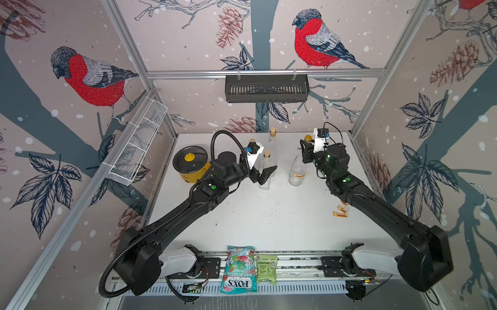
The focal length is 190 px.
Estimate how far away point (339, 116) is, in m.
1.186
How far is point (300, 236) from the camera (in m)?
0.828
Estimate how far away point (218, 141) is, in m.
0.542
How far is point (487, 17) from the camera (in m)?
0.511
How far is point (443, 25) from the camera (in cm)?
65.1
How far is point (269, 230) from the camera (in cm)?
85.1
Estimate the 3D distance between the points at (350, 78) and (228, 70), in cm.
63.8
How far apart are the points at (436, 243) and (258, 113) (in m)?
0.945
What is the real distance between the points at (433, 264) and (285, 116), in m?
0.926
